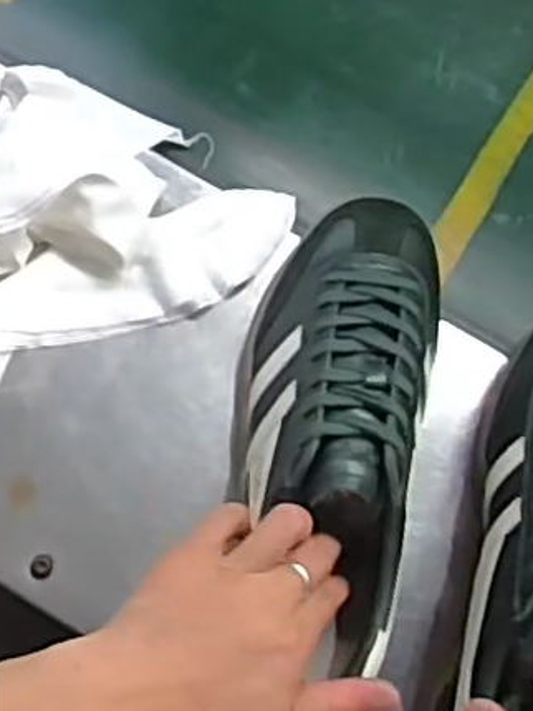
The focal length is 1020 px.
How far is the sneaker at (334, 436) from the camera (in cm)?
55.5
